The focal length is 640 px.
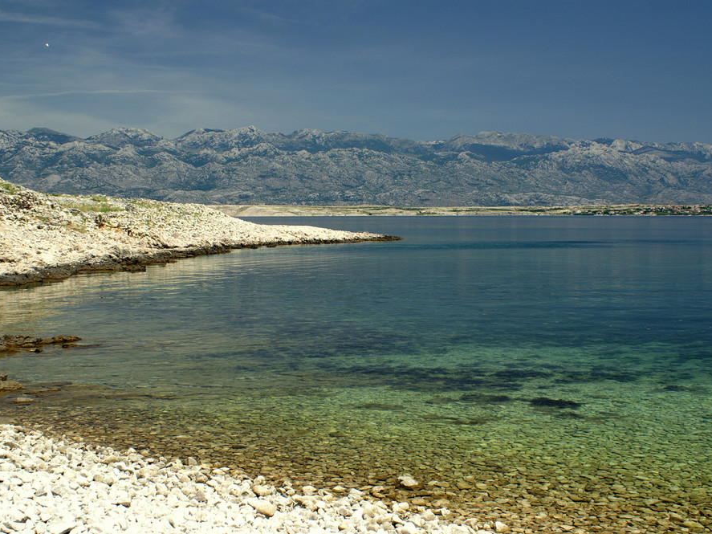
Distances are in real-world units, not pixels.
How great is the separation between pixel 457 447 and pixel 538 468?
67.8 inches

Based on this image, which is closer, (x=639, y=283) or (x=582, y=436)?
(x=582, y=436)

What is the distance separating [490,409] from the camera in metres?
15.7

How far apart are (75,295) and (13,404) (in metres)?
23.3

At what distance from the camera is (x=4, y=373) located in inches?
740

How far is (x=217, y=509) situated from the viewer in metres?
10.2

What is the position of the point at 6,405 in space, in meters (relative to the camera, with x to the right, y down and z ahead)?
(-8.75, 3.47, 15.97)

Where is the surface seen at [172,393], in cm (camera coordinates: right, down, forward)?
(-492, 340, 1708)

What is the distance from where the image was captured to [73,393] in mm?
17106

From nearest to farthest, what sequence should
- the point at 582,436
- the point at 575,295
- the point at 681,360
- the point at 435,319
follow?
the point at 582,436
the point at 681,360
the point at 435,319
the point at 575,295

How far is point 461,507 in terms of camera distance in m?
10.5

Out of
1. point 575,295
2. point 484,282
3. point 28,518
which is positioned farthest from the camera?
point 484,282

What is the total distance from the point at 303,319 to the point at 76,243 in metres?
37.6

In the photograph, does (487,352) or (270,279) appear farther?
(270,279)

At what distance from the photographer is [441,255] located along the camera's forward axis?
2953 inches

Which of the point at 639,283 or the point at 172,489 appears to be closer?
the point at 172,489

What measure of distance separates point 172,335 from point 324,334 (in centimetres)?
610

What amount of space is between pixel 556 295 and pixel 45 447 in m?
31.6

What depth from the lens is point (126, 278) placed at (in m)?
48.6

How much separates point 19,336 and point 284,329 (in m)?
10.1

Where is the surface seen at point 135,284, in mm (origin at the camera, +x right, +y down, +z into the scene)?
(-15245, 1224, 44089)

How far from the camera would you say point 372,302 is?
35776 mm

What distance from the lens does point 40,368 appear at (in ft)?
65.1
